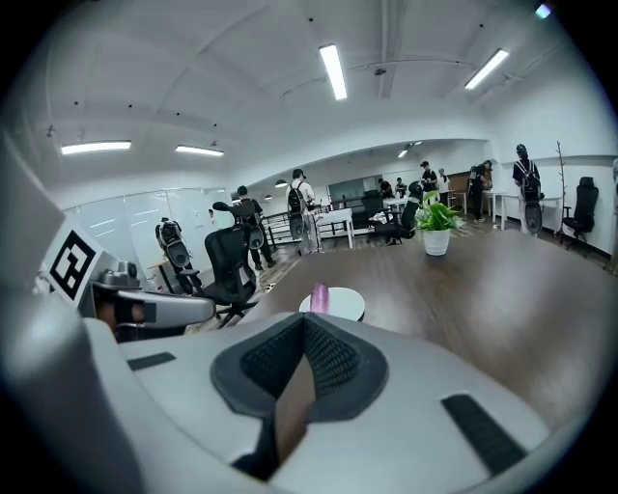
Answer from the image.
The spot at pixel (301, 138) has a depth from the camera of 3.48 m.
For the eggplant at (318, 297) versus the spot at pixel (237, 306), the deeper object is the spot at pixel (237, 306).
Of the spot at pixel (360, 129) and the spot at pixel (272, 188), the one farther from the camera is the spot at pixel (272, 188).
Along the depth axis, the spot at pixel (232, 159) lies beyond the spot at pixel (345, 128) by 1.02 m.
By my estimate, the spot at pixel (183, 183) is 3.28 m from the camera.
